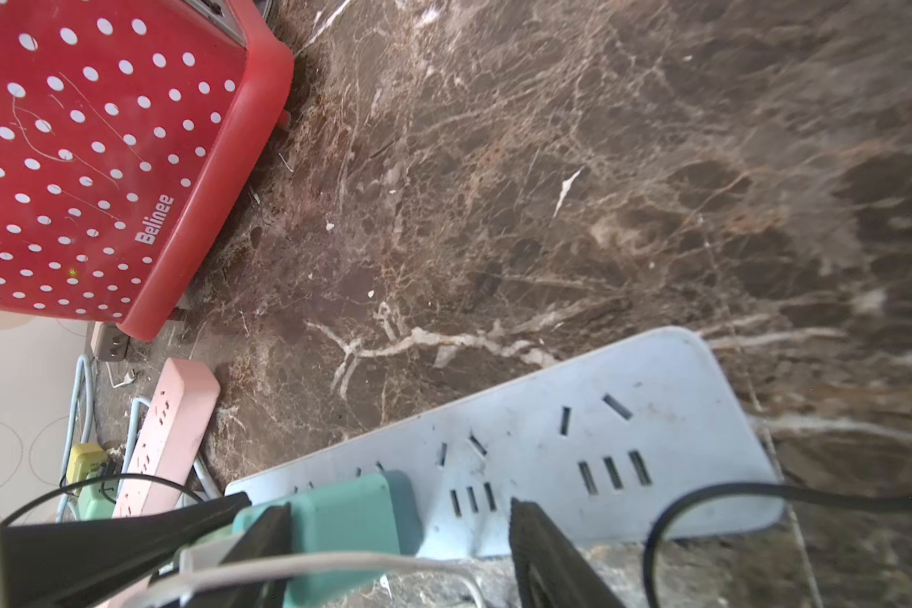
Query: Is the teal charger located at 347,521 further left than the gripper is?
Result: yes
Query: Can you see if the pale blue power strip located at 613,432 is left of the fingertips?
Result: no
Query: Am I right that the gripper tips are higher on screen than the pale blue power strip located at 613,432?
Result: no
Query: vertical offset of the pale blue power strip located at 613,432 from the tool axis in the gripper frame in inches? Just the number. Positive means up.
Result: 0.3
